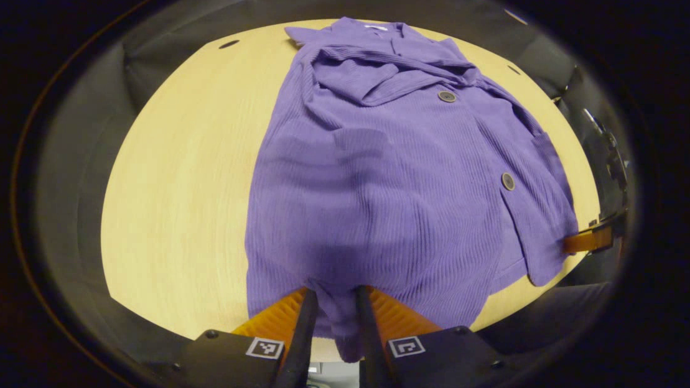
Question: How far is point (351, 204) from me, looking through this camera? (in centimetres)
Answer: 15 centimetres

Question: I want to know how far point (442, 107) is from the camera. (in centimetres)
Answer: 20 centimetres

Question: What's the distance from my viewpoint to point (357, 184)? (in centimetres)
Answer: 15 centimetres

